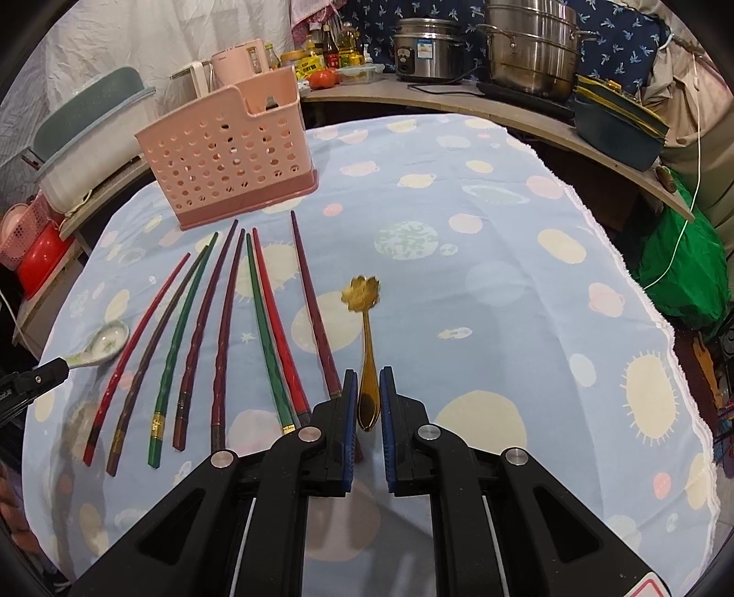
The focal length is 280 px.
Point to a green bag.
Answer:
(684,271)

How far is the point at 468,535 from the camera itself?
42 mm

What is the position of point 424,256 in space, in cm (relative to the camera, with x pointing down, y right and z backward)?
(-4.1, 4.3, -21.4)

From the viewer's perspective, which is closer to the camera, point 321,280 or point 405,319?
point 405,319

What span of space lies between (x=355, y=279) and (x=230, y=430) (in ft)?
0.445

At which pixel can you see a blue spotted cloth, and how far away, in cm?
(482, 285), 18.8 cm

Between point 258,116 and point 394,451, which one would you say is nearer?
point 394,451

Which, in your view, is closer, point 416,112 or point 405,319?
point 405,319

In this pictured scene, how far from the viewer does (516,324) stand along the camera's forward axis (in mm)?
164

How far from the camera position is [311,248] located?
239 millimetres

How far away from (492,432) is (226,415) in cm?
15.5

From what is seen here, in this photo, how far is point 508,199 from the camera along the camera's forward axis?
0.254 meters

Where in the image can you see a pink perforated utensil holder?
[227, 147]

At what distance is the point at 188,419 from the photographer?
5.93 inches

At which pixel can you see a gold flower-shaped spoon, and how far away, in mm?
[365, 317], 181 mm

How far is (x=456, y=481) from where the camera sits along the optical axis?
0.058 m

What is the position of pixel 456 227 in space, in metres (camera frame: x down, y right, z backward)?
(-0.071, 0.075, -0.231)

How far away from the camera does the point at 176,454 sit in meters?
0.136

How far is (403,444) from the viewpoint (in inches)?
3.00

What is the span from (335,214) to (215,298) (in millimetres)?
136

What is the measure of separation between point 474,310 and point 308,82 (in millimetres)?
1038
